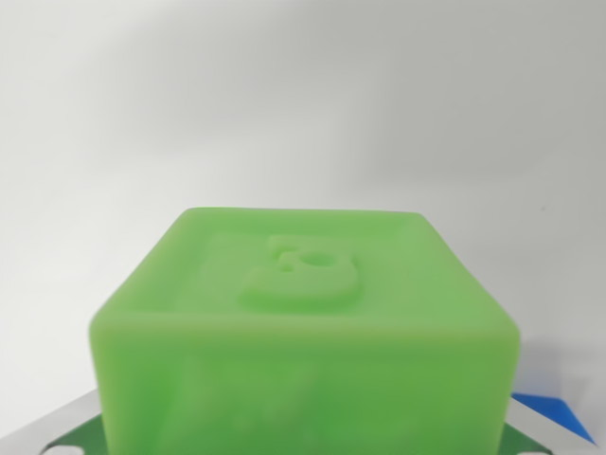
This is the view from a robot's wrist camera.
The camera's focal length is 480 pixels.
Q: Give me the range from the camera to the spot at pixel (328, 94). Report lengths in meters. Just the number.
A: 0.181
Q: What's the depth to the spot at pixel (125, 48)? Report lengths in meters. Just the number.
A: 0.177
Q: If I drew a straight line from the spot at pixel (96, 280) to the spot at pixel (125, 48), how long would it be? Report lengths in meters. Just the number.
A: 0.094
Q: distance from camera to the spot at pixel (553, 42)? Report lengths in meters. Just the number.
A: 0.175
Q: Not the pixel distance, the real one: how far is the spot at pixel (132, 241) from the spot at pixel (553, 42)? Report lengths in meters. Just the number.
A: 0.179
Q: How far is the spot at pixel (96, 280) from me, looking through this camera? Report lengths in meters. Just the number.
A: 0.204
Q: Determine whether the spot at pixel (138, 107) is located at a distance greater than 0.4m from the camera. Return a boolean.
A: false
